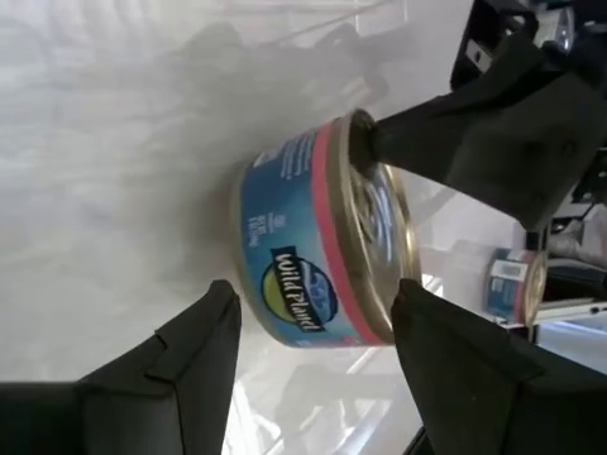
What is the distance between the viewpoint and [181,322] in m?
0.078

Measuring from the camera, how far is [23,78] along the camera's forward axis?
0.101 m

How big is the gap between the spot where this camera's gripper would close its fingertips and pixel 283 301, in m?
0.023

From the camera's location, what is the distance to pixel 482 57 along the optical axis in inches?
8.96

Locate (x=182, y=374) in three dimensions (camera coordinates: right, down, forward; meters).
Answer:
(-0.018, 0.022, 0.060)

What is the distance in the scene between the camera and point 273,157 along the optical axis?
14.3 cm

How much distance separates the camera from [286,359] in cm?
20.7

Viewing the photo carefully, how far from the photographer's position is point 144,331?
0.140m

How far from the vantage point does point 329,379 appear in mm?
242

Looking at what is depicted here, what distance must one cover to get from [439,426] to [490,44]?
214mm

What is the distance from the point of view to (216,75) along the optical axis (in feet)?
0.489

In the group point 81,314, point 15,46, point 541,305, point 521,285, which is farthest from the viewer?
point 541,305

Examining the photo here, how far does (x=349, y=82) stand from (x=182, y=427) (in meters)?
0.192

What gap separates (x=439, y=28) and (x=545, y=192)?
0.177m

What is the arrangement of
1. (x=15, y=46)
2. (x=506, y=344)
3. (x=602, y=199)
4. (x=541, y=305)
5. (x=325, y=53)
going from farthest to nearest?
(x=541, y=305)
(x=325, y=53)
(x=602, y=199)
(x=15, y=46)
(x=506, y=344)

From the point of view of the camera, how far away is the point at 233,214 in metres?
0.144

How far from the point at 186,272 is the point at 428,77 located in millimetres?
222

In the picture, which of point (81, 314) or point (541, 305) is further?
point (541, 305)

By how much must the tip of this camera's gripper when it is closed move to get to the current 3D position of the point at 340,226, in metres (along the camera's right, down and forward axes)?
(0.008, -0.020, 0.009)

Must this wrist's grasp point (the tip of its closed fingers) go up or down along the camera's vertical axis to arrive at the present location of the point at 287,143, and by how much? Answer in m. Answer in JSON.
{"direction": "up", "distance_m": 0.050}

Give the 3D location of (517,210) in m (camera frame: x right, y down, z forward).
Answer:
(0.088, -0.007, 0.173)

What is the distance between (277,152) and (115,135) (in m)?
0.053

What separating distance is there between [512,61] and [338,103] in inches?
3.06

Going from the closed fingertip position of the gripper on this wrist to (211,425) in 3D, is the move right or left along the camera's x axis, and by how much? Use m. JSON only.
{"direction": "left", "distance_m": 0.020}

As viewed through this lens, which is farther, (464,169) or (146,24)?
(464,169)

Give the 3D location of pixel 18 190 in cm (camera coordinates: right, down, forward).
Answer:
(-7.6, -1.0, 10.3)

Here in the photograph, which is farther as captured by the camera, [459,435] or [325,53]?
[325,53]
